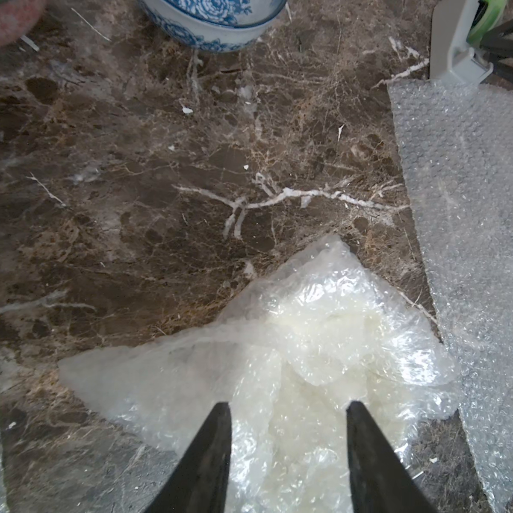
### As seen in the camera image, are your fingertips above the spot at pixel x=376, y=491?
Yes.

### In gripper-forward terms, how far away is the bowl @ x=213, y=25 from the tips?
About 14.8 centimeters, forward only.

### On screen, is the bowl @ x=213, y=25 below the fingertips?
No.

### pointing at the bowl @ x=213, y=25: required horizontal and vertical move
Correction is 4.4 centimeters left and 12.5 centimeters up.

